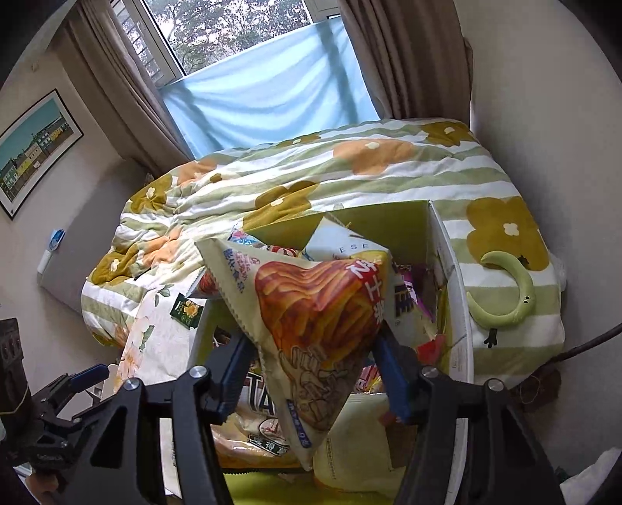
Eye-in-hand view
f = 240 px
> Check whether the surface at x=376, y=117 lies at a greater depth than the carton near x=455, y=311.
yep
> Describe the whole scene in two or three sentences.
A black gripper holds a snack bag over an open yellow-green box filled with other packets. The box sits by a bed covered with a striped, floral quilt, and a curved green object lies on the bed. Behind it are a window with brown curtains and a light blue cloth, and a framed picture hangs on the left wall.
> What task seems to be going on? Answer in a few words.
Moving snack bags into or out of a box
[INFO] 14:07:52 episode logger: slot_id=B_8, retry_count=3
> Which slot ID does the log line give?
The log line gives the slot ID as B_8.
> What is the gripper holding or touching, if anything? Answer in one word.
Bag
